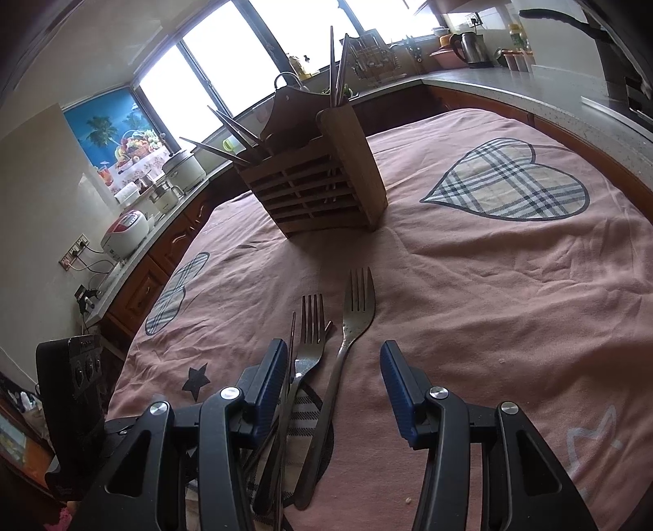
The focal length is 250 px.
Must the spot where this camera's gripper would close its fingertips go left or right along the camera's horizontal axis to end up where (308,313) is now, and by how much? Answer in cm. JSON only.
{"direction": "left", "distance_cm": 2.1}

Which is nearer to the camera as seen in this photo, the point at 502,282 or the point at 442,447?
the point at 442,447

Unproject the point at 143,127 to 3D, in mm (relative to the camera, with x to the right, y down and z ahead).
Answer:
(-1774, -1439, 1520)

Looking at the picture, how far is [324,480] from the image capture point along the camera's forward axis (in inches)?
4.65

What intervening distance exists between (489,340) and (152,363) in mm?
404

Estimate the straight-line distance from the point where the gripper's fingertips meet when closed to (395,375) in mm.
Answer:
50

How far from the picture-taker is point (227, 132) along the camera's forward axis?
1678mm

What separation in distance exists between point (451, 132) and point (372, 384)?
1.446ft

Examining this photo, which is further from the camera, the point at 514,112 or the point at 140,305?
the point at 140,305

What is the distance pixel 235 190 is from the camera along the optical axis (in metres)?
1.479

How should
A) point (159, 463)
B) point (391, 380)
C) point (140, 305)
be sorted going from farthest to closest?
point (140, 305) → point (391, 380) → point (159, 463)

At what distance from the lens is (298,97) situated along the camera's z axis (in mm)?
232

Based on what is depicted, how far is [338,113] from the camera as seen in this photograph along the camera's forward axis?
204 millimetres

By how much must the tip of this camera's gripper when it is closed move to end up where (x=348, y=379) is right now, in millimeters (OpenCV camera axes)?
(10, 30, 30)

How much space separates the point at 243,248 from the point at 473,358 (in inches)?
14.02

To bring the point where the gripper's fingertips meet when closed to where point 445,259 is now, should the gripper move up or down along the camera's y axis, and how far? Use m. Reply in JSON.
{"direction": "up", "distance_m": 0.054}

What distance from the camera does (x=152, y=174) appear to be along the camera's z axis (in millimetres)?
1659

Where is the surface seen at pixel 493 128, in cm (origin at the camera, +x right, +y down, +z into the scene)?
(27.4, -25.7, 30.1)

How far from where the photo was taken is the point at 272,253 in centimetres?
33.4

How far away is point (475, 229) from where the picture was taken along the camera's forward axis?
0.636ft

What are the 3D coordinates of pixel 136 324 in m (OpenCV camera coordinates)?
(-0.855, 0.193, 0.847)

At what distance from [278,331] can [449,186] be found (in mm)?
247

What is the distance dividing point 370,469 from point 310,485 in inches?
1.57

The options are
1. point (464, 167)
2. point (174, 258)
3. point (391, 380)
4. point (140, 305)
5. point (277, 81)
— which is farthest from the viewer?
point (277, 81)

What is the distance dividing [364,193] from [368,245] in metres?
0.055

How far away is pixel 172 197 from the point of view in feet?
4.435
